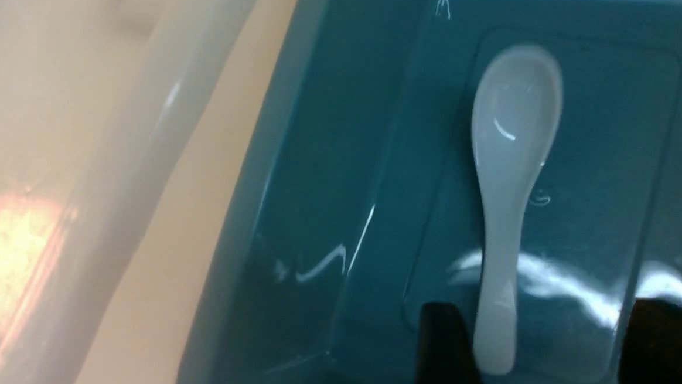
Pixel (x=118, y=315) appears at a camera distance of 32.0 cm.
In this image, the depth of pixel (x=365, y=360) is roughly 27.4 cm.
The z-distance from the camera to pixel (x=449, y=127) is 28.1 cm.
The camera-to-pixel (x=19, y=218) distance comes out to 36.0 cm.
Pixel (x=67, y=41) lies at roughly 37.1 cm from the camera.
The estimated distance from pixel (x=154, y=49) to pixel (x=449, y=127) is 19.5 cm.
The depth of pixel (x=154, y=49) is 34.3 cm.
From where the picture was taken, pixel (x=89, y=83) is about 35.9 cm away.
